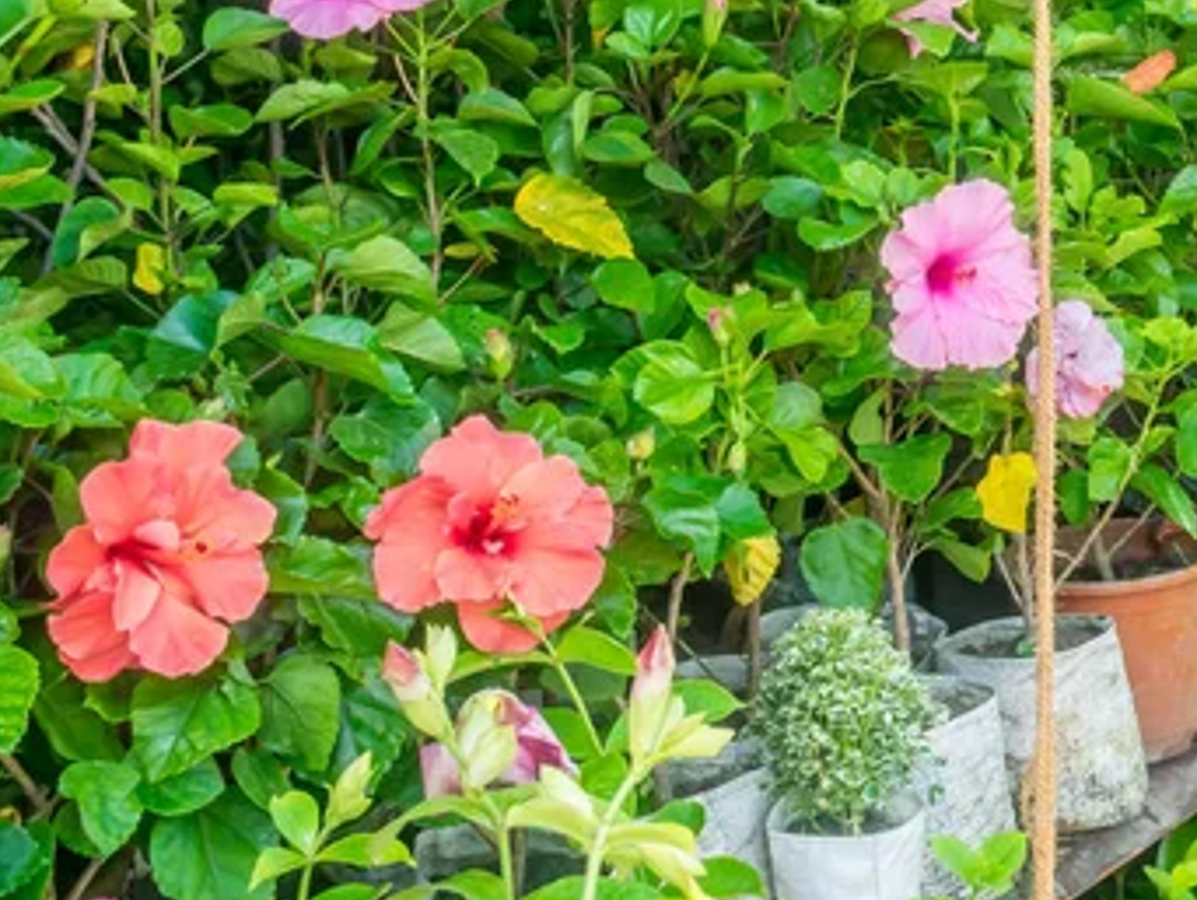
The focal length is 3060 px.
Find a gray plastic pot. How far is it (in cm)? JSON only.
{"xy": [1079, 712], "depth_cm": 209.4}
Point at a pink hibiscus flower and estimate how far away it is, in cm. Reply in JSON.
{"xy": [159, 558], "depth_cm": 156.1}
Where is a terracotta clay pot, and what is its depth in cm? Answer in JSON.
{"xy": [1163, 642], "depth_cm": 224.8}
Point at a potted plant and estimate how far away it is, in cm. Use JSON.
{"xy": [845, 768], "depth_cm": 186.7}
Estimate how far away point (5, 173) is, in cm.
158.7
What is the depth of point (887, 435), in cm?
208.5
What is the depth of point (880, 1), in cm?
195.1
